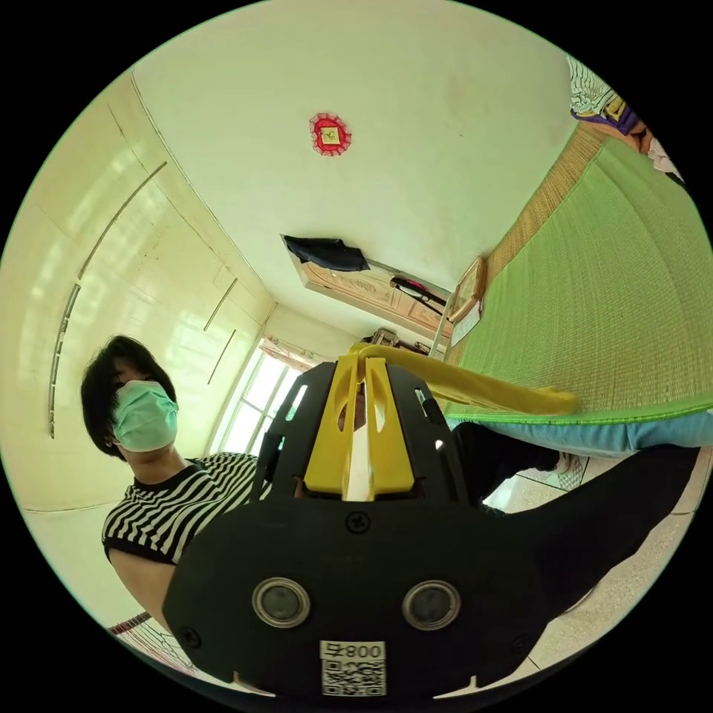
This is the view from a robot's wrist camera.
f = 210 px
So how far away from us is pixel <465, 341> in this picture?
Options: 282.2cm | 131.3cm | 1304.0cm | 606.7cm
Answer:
131.3cm
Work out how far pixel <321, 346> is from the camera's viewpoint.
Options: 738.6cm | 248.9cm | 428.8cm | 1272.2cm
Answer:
428.8cm
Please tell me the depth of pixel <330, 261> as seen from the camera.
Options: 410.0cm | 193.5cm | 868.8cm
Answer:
193.5cm
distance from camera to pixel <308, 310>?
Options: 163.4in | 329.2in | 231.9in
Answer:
163.4in
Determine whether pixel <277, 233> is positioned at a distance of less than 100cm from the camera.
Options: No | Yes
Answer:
No
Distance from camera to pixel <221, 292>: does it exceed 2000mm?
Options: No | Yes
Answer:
Yes
